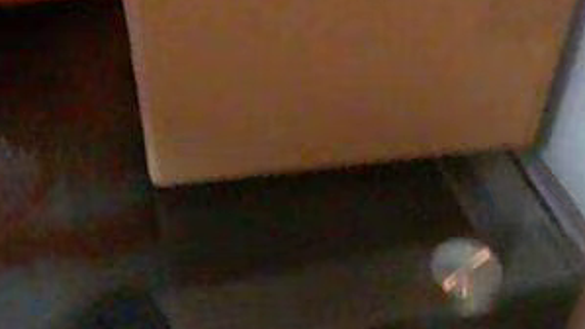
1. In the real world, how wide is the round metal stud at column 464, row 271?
A gripper closing on the round metal stud at column 464, row 271 needs an opening of about 2.7 cm.
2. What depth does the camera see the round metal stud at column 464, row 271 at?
The estimated depth of the round metal stud at column 464, row 271 from the camera is 31.4 cm.
